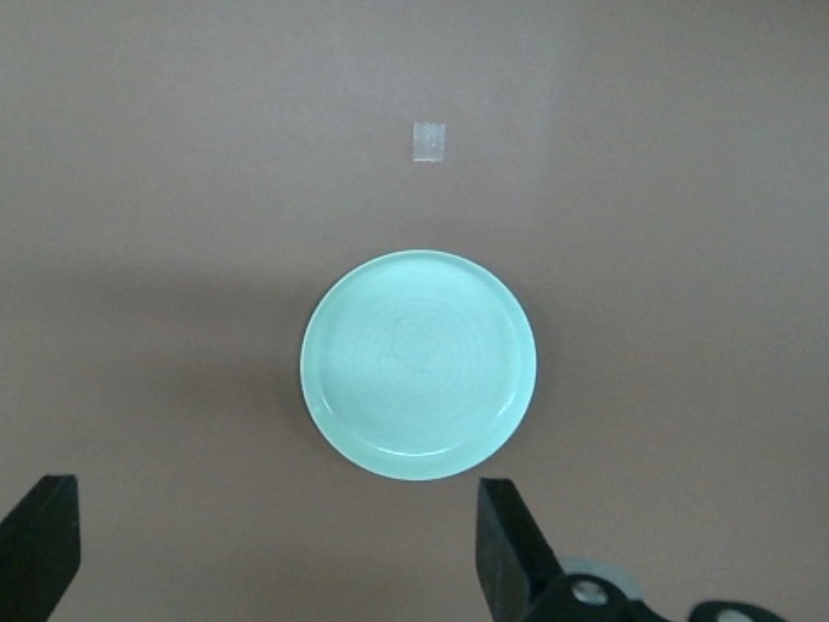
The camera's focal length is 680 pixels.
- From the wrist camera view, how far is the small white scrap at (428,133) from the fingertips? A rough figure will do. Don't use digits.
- Forty centimetres
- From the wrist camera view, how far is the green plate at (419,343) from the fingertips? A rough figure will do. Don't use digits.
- Thirty-nine centimetres
